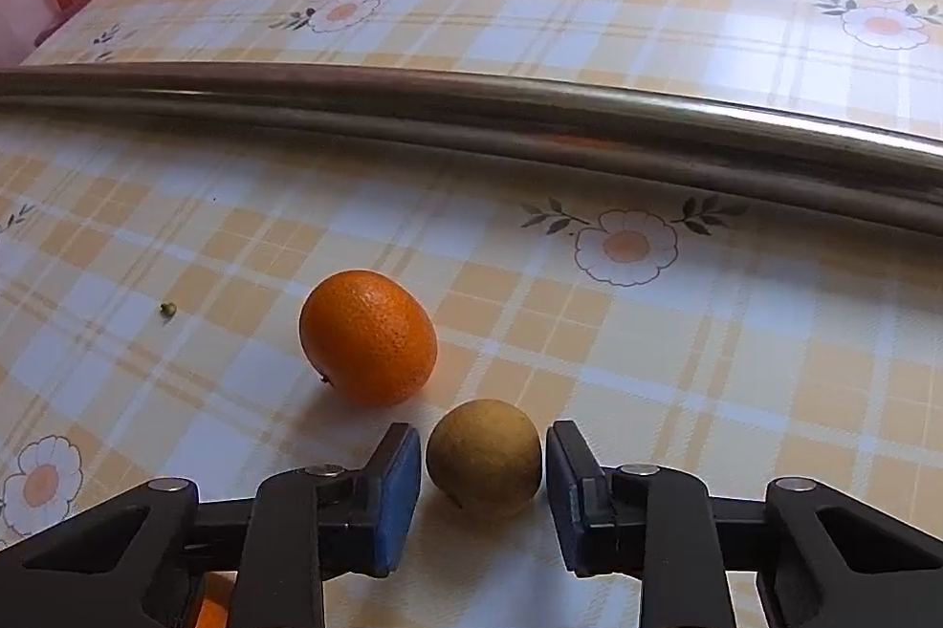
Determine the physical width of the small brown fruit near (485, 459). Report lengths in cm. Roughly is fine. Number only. 3
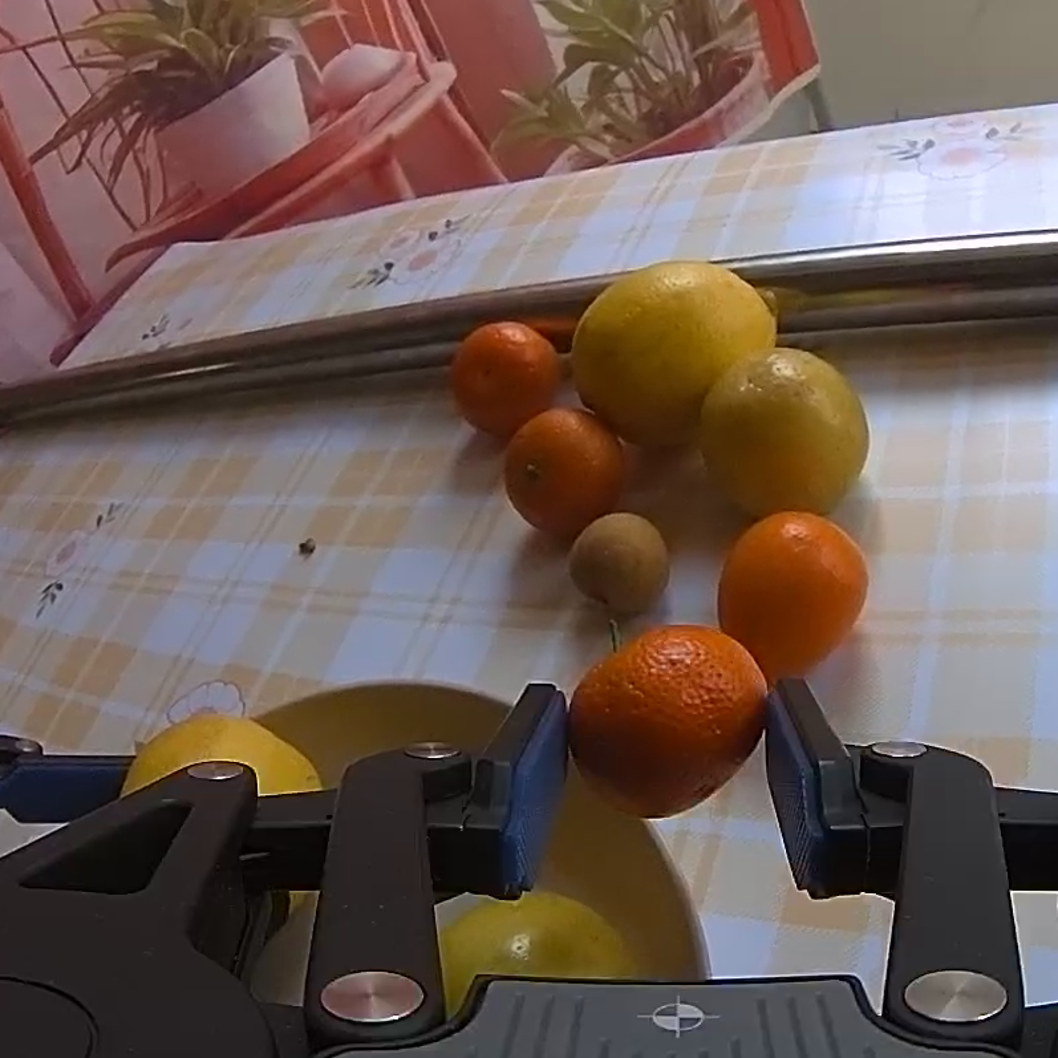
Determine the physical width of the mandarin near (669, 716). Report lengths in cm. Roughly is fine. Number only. 3
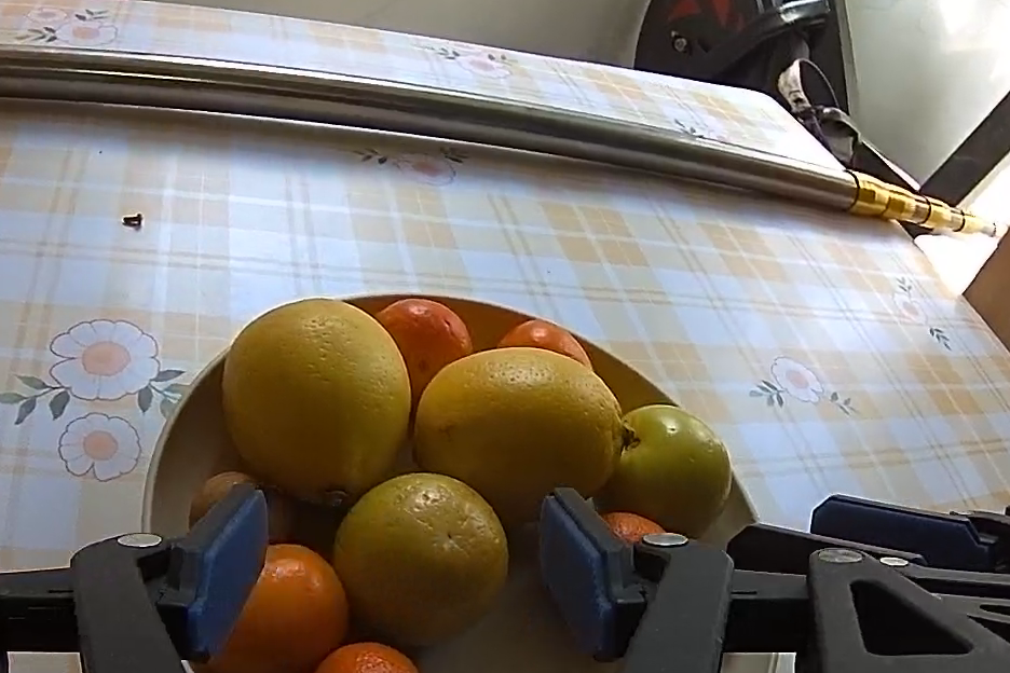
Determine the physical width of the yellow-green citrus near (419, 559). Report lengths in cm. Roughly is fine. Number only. 4
